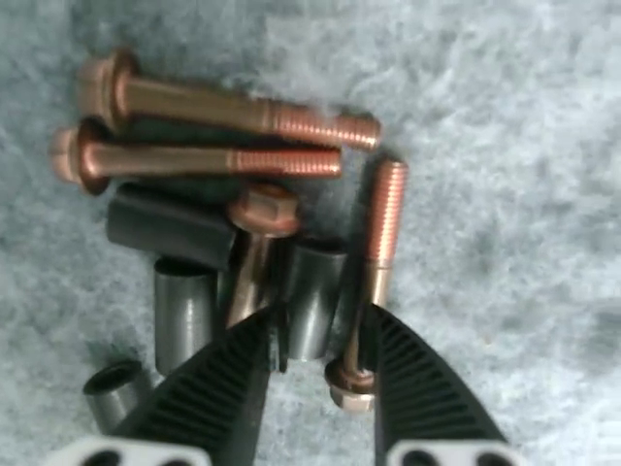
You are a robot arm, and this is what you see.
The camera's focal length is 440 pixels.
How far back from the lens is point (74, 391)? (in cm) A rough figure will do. The depth is 15 centimeters.
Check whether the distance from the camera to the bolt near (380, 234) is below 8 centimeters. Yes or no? No
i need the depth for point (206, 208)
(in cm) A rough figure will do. Close to 12 centimeters.
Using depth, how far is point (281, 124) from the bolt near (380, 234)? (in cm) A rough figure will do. About 4 centimeters.
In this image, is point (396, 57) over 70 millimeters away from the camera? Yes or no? Yes
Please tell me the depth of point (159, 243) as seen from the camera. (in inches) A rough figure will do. Close to 5 inches.
